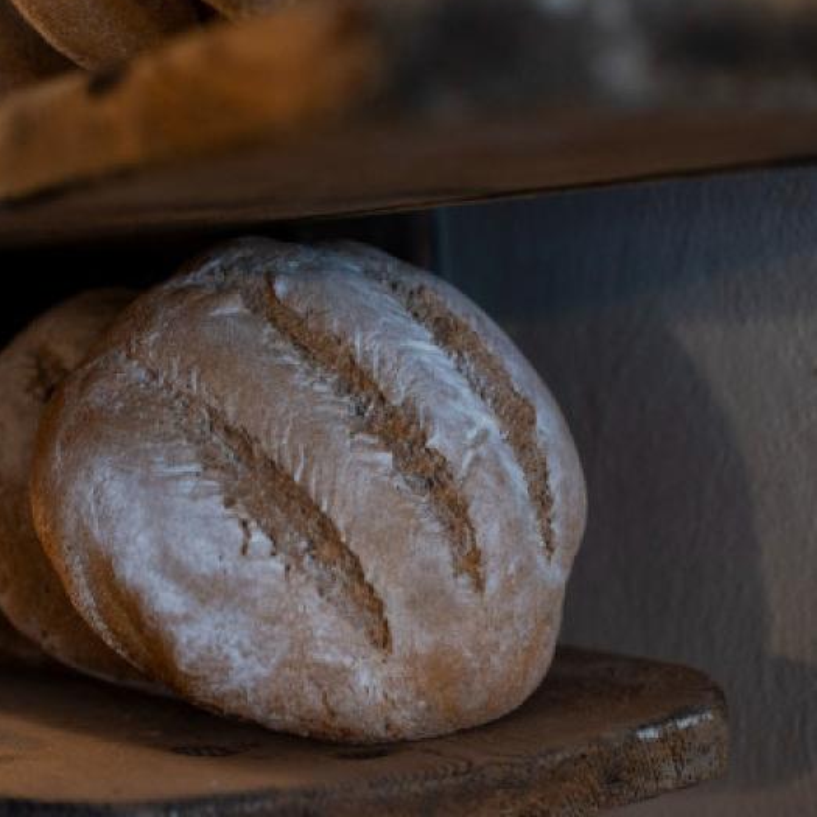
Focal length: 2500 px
Q1. please estimate depth for the crusty bread loaf near x=313, y=497
Give it in centimeters. Leave out the unit.
A1. 104.4

Q2. Give me the range from the camera to point x=529, y=70. Give it in centimeters. Leave out the unit.
A2. 76.4

Q3. Find the depth of point x=357, y=643. Give it in centimeters. Leave out the unit.
A3. 104.4

